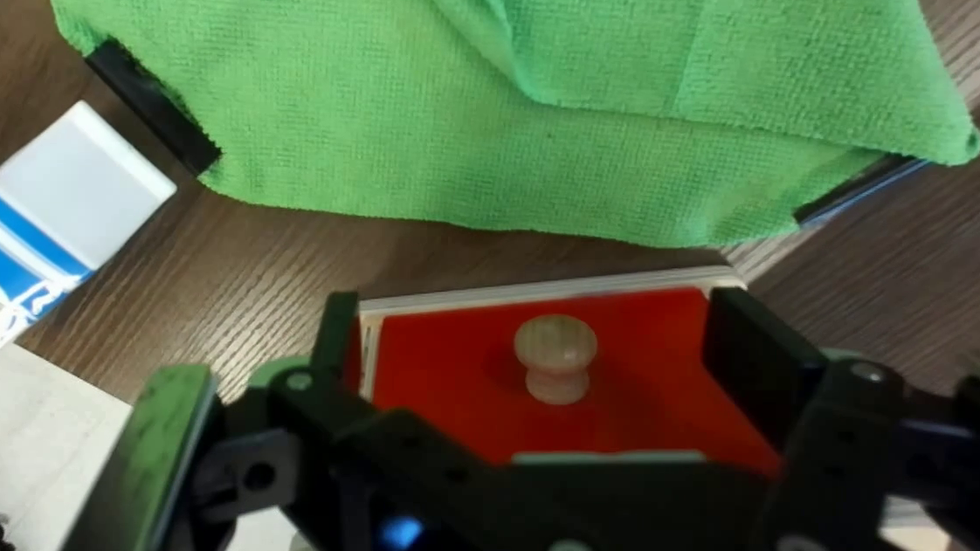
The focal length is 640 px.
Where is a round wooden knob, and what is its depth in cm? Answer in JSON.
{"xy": [556, 347], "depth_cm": 18.4}
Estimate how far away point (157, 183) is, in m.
0.202
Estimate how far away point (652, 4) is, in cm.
18.7
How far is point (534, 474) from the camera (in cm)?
9.1
